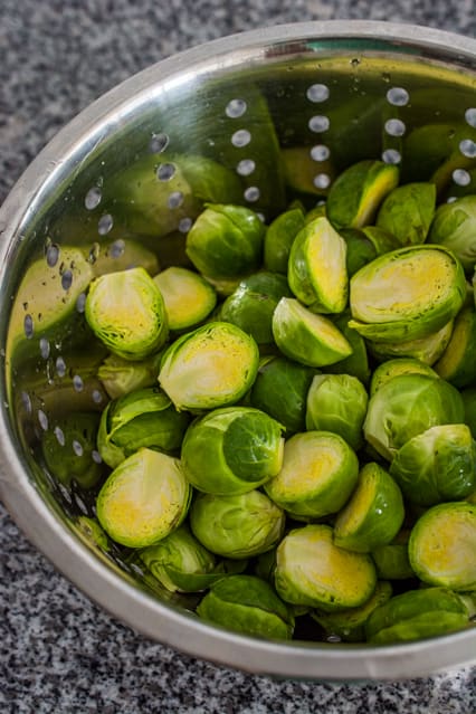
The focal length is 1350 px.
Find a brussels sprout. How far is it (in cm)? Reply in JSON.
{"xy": [407, 294], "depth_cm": 43.1}
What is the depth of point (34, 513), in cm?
37.1
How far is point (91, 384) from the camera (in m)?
0.45
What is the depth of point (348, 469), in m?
0.41
